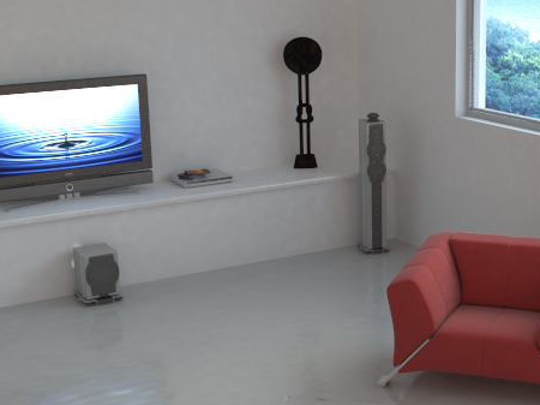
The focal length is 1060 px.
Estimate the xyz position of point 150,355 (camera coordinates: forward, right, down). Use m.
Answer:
(6.90, -0.76, 0.98)

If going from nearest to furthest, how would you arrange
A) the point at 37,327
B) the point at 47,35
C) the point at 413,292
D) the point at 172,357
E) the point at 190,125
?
the point at 413,292 → the point at 172,357 → the point at 37,327 → the point at 47,35 → the point at 190,125

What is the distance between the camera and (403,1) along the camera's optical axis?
878cm

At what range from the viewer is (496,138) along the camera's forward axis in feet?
25.9

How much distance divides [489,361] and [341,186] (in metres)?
3.38

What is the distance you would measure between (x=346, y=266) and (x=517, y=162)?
5.61 ft

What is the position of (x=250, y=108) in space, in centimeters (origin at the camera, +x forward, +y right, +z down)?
(920, -17, -80)

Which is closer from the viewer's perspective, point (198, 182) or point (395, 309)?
point (395, 309)

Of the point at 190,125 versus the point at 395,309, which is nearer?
the point at 395,309

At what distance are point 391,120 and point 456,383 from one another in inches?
136

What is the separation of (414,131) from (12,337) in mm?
3662

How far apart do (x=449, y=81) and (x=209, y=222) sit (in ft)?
7.28

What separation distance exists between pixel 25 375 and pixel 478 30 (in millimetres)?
4186

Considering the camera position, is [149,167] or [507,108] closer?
[507,108]

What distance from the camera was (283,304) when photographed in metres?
7.76

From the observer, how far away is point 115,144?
27.8 feet

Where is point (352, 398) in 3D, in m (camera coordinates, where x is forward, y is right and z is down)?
(6.11, 0.47, 1.13)

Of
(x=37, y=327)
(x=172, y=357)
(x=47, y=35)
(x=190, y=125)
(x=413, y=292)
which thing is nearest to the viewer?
(x=413, y=292)

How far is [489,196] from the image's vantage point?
8077 millimetres

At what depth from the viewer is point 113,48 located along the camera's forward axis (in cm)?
857

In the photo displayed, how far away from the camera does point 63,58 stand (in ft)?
27.6

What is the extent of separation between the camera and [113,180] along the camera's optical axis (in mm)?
8519

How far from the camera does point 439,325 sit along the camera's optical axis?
6.14 metres
